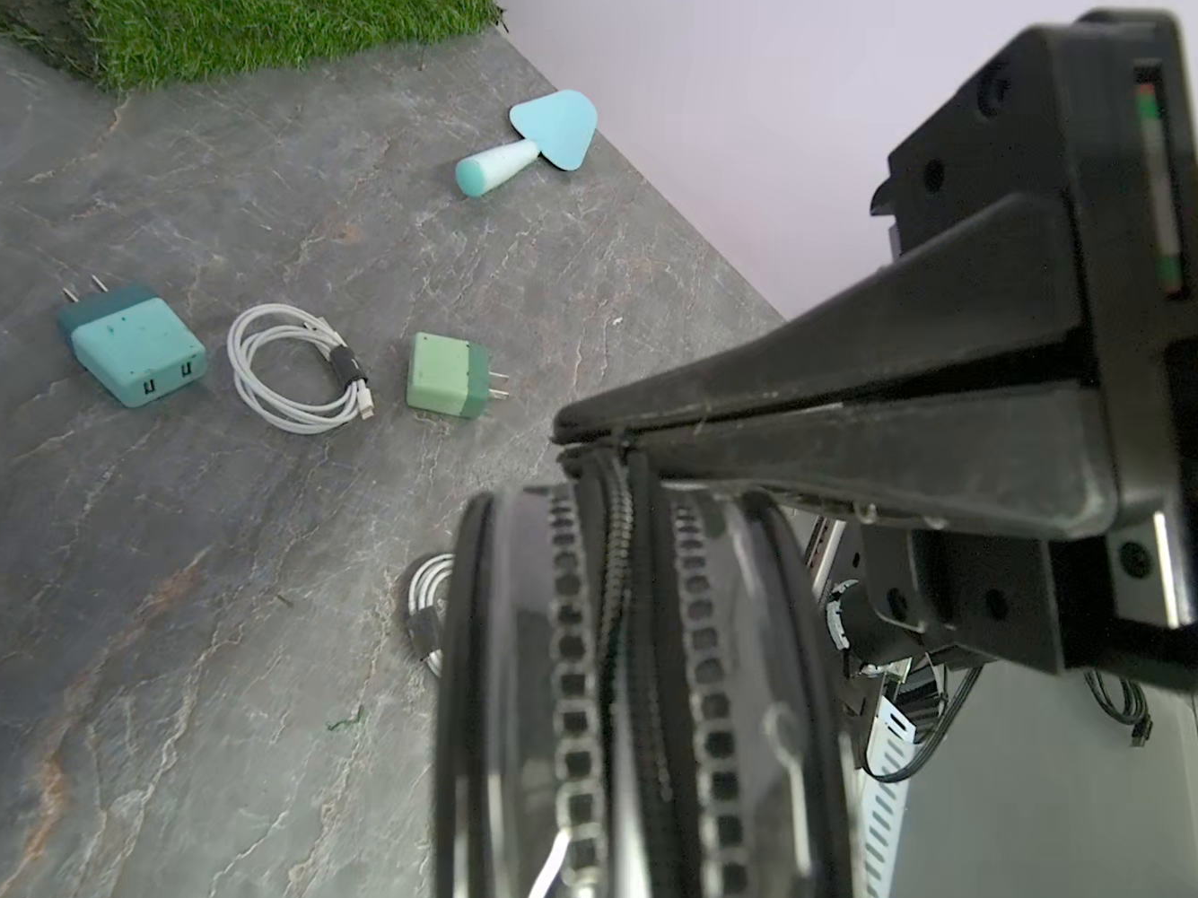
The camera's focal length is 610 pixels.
Of the two, the teal adapter located at 135,352 and the green adapter located at 448,384, which is closest to the camera?
Answer:
Closer: the teal adapter
Do you know how wide the green adapter located at 448,384 is? Measure in centimeters.
Answer:
5.0 cm
